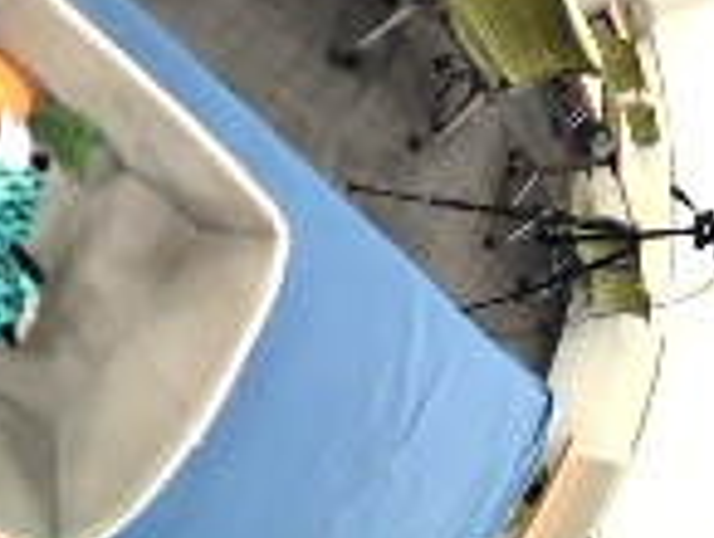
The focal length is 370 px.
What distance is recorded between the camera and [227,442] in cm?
33.1

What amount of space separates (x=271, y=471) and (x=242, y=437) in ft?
0.20

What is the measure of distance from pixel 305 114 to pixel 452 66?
943 millimetres

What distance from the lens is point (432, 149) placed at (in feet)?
5.67

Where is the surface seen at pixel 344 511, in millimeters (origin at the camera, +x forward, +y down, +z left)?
(453, 316, -3)

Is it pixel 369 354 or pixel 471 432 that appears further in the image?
pixel 471 432

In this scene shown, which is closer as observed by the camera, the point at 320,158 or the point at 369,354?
the point at 369,354

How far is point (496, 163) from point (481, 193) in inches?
10.39

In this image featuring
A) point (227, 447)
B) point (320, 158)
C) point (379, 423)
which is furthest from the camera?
point (320, 158)

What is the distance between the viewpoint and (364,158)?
144.1cm

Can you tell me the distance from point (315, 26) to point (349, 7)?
0.26 m

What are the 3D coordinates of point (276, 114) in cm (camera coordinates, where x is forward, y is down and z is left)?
(116.9, -52.4, 26.1)

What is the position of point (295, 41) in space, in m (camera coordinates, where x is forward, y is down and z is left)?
(1.209, -0.850, 0.193)

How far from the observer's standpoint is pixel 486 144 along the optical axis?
2.06 metres

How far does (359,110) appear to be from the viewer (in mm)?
1423

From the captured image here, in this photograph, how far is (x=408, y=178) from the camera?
5.298 ft

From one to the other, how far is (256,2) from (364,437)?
4.530 ft

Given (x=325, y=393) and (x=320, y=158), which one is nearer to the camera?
(x=325, y=393)

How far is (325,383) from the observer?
403mm

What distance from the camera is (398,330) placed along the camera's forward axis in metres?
0.47

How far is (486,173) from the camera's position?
204.2cm

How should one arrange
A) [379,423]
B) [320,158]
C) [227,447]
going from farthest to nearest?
[320,158]
[379,423]
[227,447]

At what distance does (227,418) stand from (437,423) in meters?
0.34
